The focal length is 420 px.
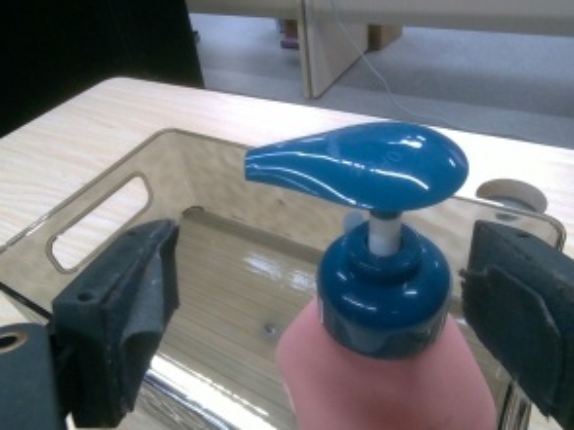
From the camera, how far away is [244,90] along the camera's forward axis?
6.290ft

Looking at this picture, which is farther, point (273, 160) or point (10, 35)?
point (10, 35)

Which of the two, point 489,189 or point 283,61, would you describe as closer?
point 489,189

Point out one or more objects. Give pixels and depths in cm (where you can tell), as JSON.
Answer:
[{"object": "clear bin", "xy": [104, 191]}, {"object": "pink pump bottle", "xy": [386, 392], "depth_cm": 11.8}]

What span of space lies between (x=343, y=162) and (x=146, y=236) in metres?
0.04

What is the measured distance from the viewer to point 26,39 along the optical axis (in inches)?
39.36

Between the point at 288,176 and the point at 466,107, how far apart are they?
1677mm

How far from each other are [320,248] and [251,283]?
0.178ft

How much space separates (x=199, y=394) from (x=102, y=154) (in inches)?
11.91

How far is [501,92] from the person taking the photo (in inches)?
64.09

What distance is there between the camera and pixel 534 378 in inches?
3.07

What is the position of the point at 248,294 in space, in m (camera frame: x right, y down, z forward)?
(-0.026, 0.053, 0.282)

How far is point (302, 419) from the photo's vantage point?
0.465ft

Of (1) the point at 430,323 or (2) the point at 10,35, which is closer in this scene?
(1) the point at 430,323

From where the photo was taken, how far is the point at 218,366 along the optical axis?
24.7 cm

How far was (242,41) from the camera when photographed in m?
2.36

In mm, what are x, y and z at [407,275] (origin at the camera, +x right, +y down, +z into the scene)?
(31, 15, 108)

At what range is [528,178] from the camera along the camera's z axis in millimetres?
337
